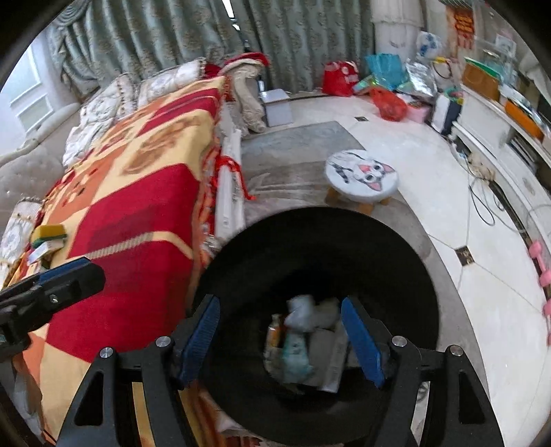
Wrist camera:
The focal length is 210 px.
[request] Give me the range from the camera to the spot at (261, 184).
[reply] The spot at (261, 184) appears at a camera distance of 93.6 centimeters.
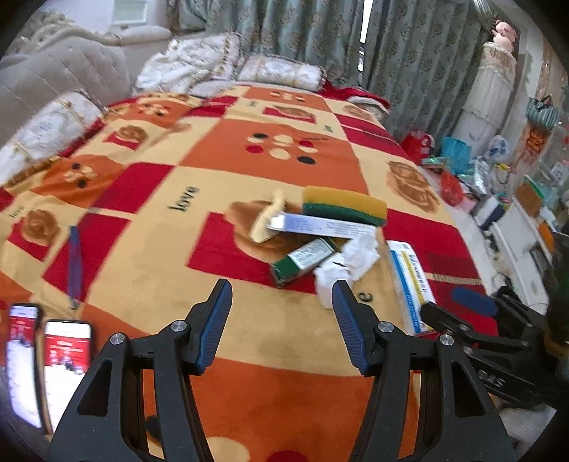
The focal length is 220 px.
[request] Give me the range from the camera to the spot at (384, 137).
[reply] The spot at (384, 137) appears at a camera distance of 62.9 centimeters.
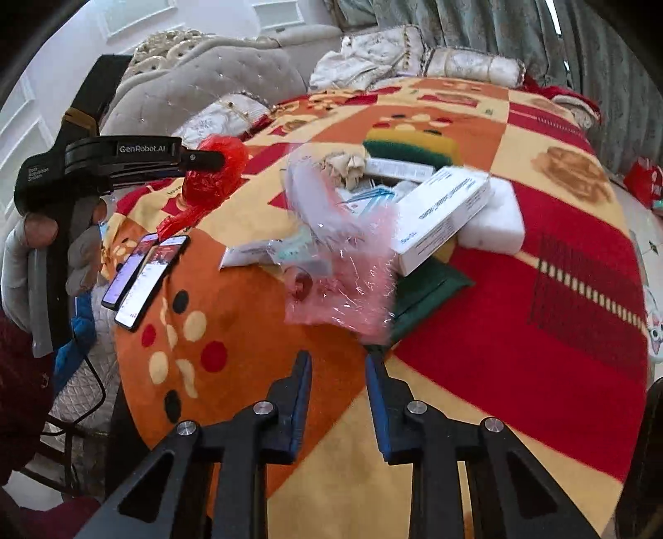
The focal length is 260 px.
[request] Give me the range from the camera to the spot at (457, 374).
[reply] The spot at (457, 374) appears at a camera distance of 14.1 centimeters.
